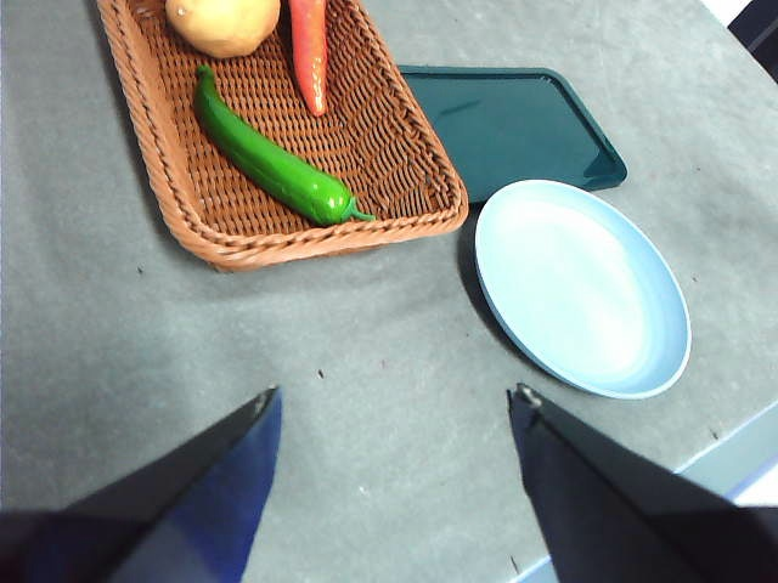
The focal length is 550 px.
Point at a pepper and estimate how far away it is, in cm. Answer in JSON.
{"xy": [306, 188], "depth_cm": 35.7}
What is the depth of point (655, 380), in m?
0.411
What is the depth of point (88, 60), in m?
0.394
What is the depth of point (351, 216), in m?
0.376
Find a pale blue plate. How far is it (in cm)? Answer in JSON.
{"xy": [585, 294], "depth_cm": 46.6}
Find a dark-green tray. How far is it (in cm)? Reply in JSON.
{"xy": [508, 126], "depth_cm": 54.7}
